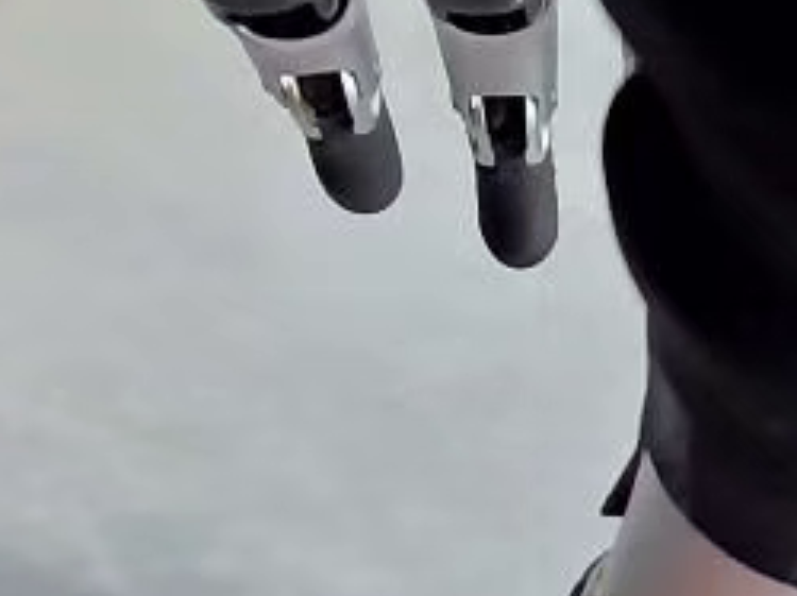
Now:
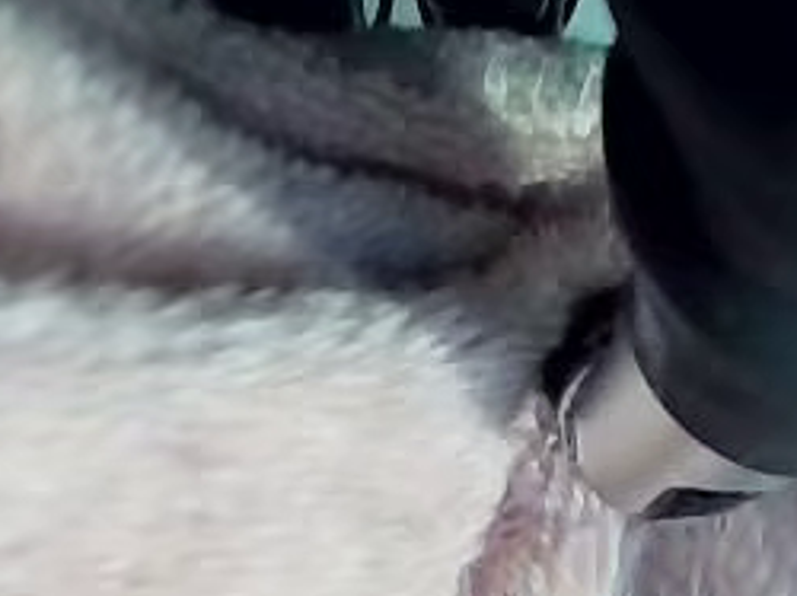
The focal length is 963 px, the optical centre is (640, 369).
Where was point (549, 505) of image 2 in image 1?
out of view
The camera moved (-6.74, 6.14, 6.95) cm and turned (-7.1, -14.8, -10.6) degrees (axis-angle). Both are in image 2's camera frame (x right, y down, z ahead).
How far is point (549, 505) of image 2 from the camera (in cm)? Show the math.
Match in image 1: out of view, so can't triangulate
Depth by eye ≈ 9.0 cm
